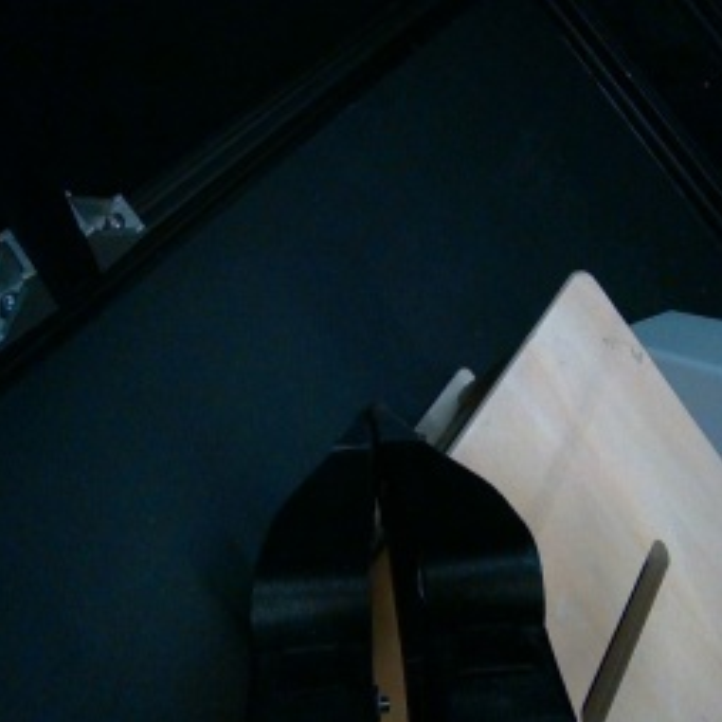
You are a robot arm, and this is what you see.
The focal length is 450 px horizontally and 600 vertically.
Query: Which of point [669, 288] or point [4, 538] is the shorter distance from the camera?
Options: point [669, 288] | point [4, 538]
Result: point [4, 538]
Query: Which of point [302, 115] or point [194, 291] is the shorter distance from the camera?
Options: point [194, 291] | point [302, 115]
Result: point [194, 291]
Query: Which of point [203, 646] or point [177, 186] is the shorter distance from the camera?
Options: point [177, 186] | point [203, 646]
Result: point [203, 646]
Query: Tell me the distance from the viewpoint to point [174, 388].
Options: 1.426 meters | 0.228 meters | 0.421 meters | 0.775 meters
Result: 0.228 meters
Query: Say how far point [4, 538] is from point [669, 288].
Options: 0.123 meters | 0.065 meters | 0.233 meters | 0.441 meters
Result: 0.441 meters
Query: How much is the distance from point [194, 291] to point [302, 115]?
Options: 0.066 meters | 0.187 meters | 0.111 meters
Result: 0.111 meters
